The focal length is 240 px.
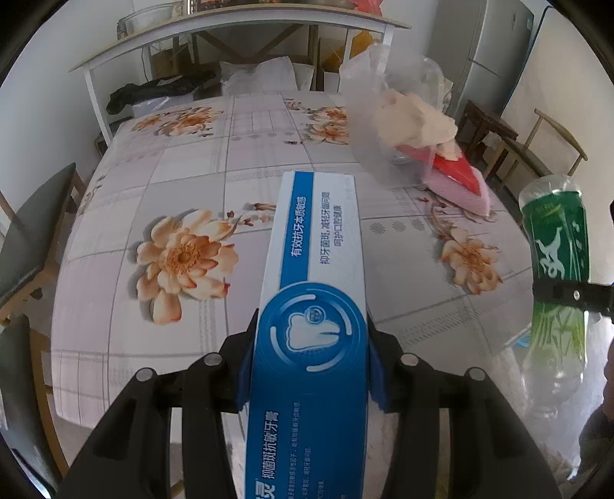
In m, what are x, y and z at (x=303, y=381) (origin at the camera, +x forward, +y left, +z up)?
(0.083, 0.001, -0.048)

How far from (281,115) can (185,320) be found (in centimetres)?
34.1

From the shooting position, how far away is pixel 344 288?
10.6 cm

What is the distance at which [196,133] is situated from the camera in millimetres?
294

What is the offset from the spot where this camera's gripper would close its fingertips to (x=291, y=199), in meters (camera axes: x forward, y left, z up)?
(0.006, 0.009, 0.070)

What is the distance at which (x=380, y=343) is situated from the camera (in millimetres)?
87

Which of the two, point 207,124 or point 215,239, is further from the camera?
point 207,124

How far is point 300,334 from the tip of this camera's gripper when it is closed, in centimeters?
3.6

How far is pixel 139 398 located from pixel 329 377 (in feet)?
0.232

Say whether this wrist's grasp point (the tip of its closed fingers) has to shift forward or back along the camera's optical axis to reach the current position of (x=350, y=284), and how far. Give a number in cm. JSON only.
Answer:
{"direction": "back", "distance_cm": 2.3}

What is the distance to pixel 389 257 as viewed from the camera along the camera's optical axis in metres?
0.187

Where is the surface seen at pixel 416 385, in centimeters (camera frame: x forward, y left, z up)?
(6.1, -3.4, -4.0)

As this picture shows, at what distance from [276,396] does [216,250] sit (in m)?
0.130

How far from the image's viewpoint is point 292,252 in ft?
0.384

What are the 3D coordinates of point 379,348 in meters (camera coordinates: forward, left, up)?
(0.083, -0.028, -0.034)

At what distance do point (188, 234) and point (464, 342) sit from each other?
24.3 centimetres

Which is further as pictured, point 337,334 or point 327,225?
point 327,225

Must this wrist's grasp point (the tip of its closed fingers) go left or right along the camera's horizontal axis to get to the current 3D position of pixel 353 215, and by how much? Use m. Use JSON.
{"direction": "right", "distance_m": 0.026}

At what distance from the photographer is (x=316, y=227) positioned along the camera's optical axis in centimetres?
12.6

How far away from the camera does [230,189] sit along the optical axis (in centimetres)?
22.0

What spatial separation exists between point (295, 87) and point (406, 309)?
4.230 feet

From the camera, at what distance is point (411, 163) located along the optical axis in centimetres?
21.0

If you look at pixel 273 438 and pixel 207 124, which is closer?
pixel 273 438

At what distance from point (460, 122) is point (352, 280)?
1756mm

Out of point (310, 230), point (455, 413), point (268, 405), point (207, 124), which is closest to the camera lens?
point (455, 413)

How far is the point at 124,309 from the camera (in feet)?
0.453

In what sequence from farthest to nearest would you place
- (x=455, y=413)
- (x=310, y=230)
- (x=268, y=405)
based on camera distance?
(x=310, y=230) → (x=268, y=405) → (x=455, y=413)
